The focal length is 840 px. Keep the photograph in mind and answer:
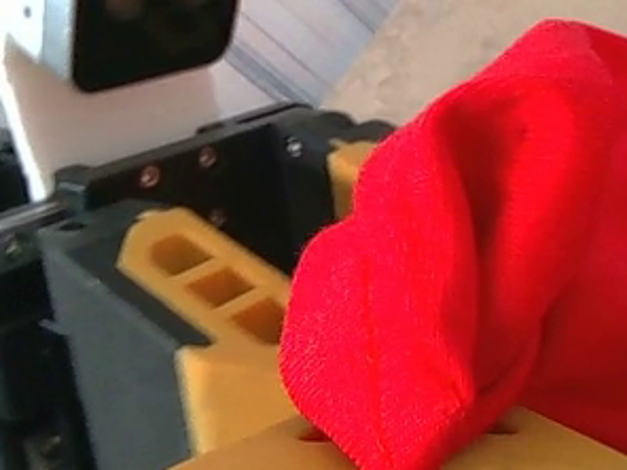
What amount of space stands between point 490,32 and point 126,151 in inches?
19.16

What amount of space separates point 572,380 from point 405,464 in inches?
1.19

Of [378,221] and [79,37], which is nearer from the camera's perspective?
[378,221]

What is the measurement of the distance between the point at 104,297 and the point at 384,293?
8.0 centimetres

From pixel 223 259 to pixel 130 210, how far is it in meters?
0.028

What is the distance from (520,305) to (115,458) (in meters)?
0.105

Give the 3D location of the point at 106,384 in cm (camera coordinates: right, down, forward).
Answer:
(-3.5, 2.5, 15.4)

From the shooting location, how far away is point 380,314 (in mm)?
76

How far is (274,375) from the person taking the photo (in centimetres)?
13.1

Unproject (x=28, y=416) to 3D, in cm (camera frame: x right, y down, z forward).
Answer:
(-5.6, 3.5, 17.9)

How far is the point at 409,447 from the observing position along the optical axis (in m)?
0.070

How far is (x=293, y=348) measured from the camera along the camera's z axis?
8.3 centimetres

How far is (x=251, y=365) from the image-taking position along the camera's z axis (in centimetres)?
13.2

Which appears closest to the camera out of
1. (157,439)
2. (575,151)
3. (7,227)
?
(575,151)

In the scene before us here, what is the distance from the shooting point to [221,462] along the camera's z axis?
78 mm

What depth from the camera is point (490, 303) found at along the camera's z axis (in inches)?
2.98

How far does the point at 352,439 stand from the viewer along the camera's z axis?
0.074 metres

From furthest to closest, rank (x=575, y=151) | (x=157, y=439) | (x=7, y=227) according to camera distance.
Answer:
(x=7, y=227), (x=157, y=439), (x=575, y=151)

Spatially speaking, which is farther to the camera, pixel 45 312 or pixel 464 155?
pixel 45 312

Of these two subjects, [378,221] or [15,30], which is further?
[15,30]

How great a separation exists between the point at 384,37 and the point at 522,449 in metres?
0.697

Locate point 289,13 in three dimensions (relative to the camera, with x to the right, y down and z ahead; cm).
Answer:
(-2.4, -21.3, 79.2)

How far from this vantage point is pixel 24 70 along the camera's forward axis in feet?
0.584
